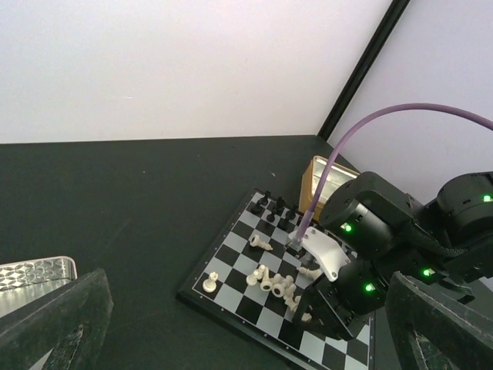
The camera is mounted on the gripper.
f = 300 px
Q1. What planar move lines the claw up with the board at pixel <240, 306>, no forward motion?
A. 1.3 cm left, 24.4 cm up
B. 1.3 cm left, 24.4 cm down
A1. B

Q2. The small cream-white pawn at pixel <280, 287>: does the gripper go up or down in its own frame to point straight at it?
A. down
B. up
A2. A

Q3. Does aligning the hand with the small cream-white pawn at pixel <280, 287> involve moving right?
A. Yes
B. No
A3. A

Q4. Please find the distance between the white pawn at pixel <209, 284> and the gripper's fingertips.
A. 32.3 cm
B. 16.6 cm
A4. A

